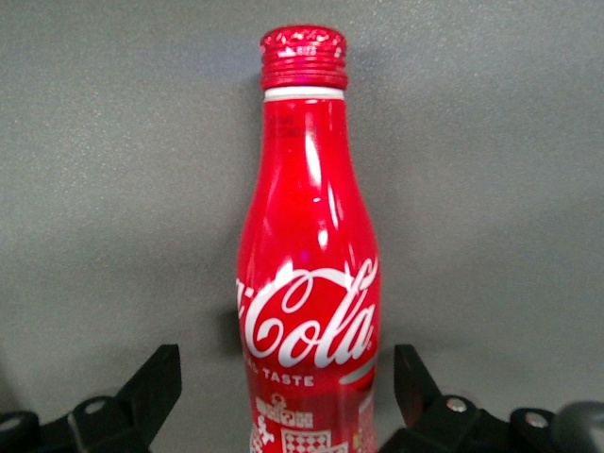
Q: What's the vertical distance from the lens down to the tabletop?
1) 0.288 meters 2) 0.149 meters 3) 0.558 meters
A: 2) 0.149 meters
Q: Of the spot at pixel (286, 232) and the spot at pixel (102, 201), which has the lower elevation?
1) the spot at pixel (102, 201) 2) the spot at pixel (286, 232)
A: 1) the spot at pixel (102, 201)
